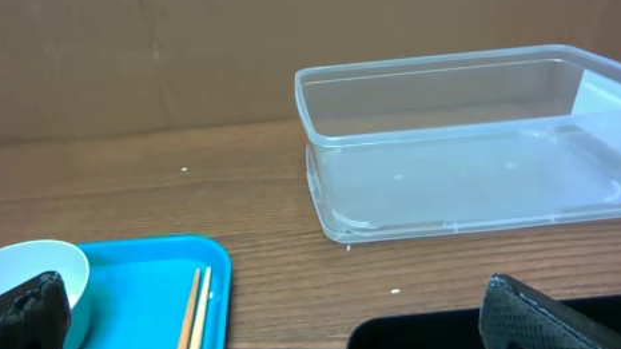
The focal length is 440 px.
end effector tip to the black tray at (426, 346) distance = 21.0 cm
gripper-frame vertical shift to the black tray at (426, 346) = down by 15.1 cm
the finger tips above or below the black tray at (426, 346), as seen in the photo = above
